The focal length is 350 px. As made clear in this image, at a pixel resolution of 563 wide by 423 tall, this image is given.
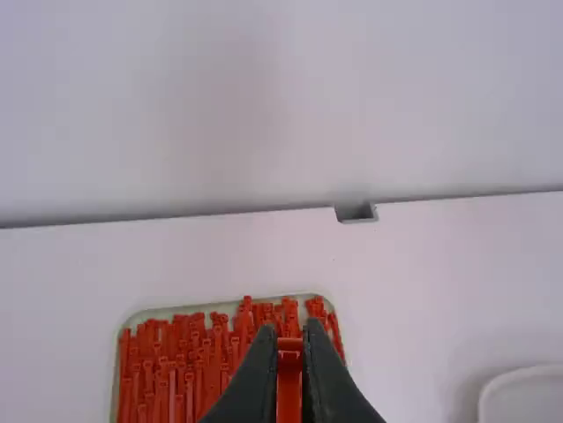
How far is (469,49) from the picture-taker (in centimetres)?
35.2

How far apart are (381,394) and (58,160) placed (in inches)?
18.37

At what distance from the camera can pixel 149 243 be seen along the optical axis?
47.0cm

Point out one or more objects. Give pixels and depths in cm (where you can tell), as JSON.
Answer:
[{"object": "piled ties", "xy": [184, 352]}, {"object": "red strip", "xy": [289, 387], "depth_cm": 8.1}]

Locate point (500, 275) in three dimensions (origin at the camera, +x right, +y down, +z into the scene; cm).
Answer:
(32.7, 9.5, 50.1)

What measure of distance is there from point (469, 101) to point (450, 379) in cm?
34.3

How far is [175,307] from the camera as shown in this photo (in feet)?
1.38

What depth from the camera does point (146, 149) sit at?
1.340 ft

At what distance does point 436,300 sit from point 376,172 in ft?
0.66

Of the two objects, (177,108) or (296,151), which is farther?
(296,151)

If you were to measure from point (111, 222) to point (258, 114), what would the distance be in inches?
10.30

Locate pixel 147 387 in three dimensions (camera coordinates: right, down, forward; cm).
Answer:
(-14.2, 18.7, 36.5)

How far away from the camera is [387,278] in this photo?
480 mm

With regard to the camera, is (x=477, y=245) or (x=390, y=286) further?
(x=477, y=245)

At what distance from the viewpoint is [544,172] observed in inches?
22.61

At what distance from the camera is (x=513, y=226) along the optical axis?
552 millimetres

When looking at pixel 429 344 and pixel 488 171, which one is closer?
pixel 429 344

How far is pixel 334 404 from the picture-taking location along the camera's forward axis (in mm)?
55
